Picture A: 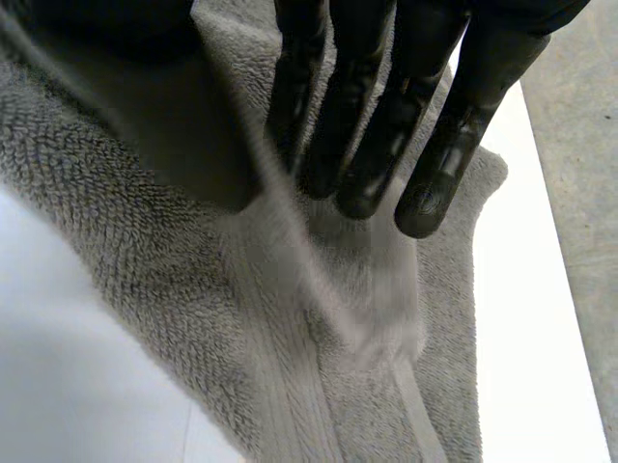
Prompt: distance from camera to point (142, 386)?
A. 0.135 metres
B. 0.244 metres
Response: A. 0.135 metres

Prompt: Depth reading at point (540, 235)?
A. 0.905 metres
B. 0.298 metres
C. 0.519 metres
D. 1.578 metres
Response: C. 0.519 metres

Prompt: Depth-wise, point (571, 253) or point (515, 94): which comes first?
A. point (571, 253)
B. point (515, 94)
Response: A. point (571, 253)

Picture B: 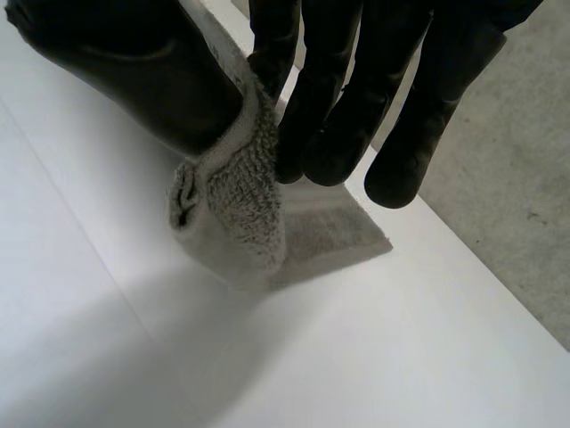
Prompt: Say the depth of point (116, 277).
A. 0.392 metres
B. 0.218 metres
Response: B. 0.218 metres

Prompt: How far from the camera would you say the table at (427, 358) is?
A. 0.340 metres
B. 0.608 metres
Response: A. 0.340 metres

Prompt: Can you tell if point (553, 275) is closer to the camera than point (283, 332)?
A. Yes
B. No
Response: B. No

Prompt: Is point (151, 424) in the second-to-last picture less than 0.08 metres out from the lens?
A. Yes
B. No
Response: B. No

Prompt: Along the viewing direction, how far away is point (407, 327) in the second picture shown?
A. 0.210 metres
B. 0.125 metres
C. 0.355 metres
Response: C. 0.355 metres

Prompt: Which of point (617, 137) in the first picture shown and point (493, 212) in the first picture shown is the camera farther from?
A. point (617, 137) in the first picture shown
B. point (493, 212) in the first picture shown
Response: A. point (617, 137) in the first picture shown

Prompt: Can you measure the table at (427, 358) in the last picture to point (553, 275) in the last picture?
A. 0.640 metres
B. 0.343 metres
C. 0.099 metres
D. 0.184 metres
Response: B. 0.343 metres

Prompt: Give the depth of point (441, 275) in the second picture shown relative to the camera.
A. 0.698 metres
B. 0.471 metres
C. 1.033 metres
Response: B. 0.471 metres

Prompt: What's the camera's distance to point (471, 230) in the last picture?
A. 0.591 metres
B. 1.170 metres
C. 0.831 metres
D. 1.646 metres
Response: A. 0.591 metres

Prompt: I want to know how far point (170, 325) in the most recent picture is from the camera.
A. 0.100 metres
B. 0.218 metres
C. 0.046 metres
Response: B. 0.218 metres

